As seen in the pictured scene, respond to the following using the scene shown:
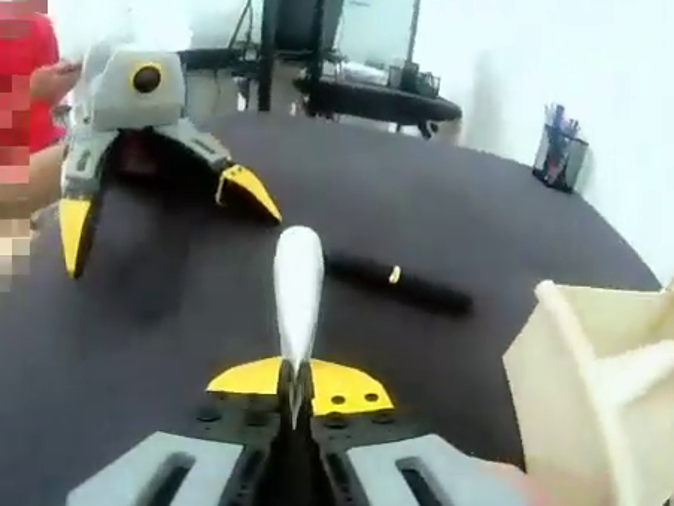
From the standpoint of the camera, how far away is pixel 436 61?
141.1 centimetres

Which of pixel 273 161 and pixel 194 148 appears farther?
pixel 273 161

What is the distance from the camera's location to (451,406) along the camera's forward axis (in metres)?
0.133

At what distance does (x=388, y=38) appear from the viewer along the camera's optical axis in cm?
190.5

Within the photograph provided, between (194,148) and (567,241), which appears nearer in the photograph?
(194,148)

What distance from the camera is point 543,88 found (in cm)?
55.0

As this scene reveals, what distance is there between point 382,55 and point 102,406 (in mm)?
2474

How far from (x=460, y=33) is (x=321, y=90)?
700 mm

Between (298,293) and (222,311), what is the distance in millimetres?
51

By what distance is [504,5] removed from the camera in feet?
2.119

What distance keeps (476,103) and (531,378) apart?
1084 millimetres

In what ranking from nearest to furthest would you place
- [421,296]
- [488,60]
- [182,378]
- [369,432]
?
[369,432] < [182,378] < [421,296] < [488,60]

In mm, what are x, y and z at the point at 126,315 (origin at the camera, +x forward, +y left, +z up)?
(140, 111, -37)

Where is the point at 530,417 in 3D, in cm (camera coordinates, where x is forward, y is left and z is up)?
(11.8, -9.6, -8.3)

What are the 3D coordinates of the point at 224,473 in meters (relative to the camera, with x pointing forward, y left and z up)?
(0.048, 0.020, -0.044)

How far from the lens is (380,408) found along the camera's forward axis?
0.082 m

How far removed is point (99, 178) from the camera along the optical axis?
0.513ft

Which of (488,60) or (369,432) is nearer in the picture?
(369,432)

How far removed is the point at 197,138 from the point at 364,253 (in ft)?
0.528

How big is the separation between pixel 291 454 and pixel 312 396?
0.041 metres

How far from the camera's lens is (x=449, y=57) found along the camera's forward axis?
47.75 inches

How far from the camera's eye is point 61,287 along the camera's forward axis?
13.8 cm

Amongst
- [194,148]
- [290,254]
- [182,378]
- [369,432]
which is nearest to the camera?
[369,432]
